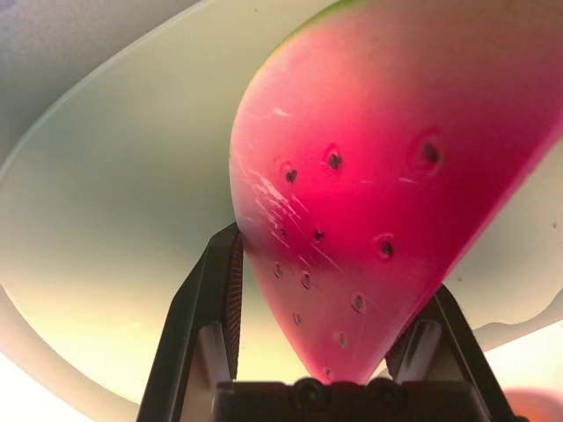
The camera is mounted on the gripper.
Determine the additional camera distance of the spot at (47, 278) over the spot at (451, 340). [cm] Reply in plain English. That's about 5.9 centimetres.
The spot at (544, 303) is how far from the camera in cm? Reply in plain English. I'd estimate 16.3 centimetres.
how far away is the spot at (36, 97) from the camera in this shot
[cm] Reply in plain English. Looks like 11.1 centimetres.
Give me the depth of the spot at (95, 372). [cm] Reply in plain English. It's roughly 16.3 centimetres from the lens.
